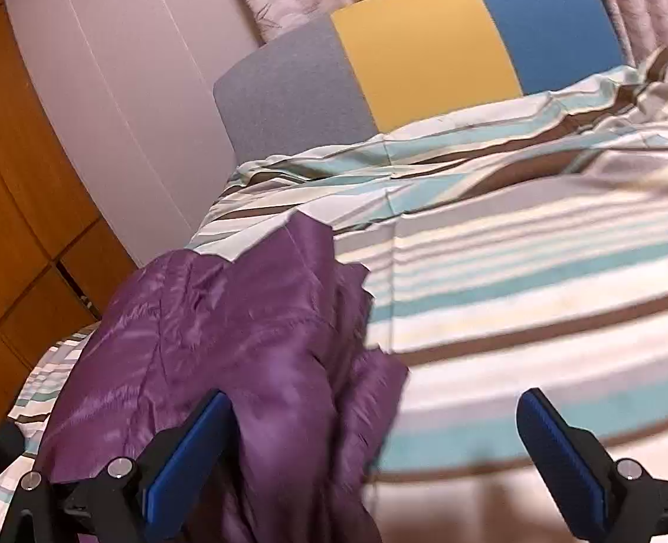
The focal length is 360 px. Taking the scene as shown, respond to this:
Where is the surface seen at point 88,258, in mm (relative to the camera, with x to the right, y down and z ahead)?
(-1150, -79, 1406)

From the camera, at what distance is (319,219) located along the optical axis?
20.29 inches

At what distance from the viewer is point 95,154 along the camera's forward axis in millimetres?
1309

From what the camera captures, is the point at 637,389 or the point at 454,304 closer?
the point at 637,389

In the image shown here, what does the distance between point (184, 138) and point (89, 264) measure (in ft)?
2.42

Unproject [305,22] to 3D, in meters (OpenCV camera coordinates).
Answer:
(-0.091, -0.654, 0.790)

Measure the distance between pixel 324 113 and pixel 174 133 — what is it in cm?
73.1

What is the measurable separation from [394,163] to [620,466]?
2.503ft

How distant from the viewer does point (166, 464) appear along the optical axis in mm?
74

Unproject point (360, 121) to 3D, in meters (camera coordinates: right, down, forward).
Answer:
(0.058, -0.363, 0.821)

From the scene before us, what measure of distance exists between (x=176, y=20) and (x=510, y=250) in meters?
1.34

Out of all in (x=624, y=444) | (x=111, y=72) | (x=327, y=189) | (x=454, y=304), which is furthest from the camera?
(x=111, y=72)

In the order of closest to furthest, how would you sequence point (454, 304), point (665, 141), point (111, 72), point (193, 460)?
point (193, 460) → point (454, 304) → point (665, 141) → point (111, 72)

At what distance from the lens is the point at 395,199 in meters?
0.45

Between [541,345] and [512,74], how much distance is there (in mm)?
795

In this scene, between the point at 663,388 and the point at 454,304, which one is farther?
the point at 454,304

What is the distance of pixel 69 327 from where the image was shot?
122.1cm

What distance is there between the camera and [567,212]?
0.879 ft

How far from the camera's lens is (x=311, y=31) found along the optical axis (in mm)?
771

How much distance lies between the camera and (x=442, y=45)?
0.72 metres

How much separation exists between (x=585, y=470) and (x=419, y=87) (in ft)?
2.84

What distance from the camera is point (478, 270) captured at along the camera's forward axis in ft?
0.89

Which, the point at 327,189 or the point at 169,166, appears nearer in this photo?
the point at 327,189
